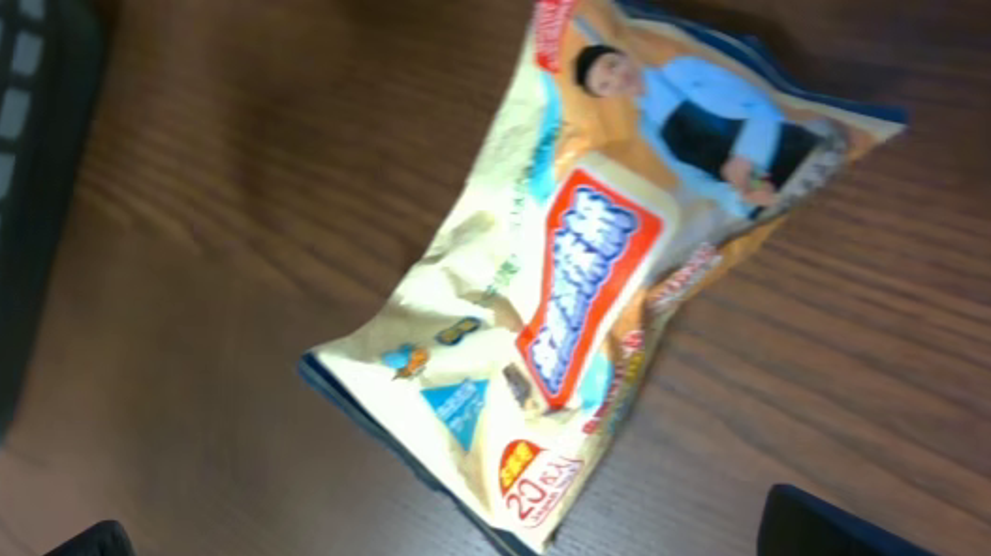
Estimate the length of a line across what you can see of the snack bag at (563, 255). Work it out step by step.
True size ≈ 19.6 cm
Edges: (400, 454), (740, 40)
Apparent size = sqrt((740 - 400)^2 + (454 - 40)^2) = 536 px
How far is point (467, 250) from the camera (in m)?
0.26
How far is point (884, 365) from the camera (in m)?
0.22
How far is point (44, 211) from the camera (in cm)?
38.1
